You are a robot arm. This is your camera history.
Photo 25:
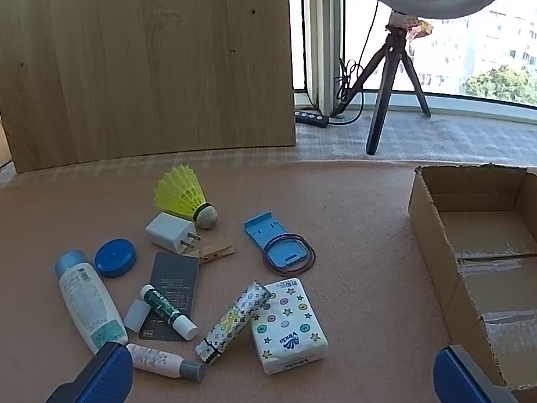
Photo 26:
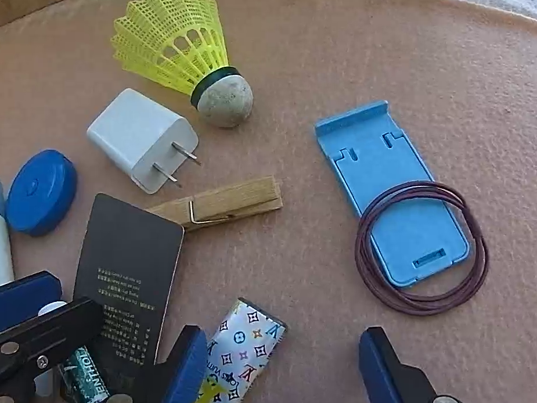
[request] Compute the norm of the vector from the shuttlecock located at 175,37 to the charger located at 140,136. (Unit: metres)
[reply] It comes to 0.050 m.
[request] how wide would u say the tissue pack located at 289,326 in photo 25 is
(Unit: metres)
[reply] Approximately 0.055 m.
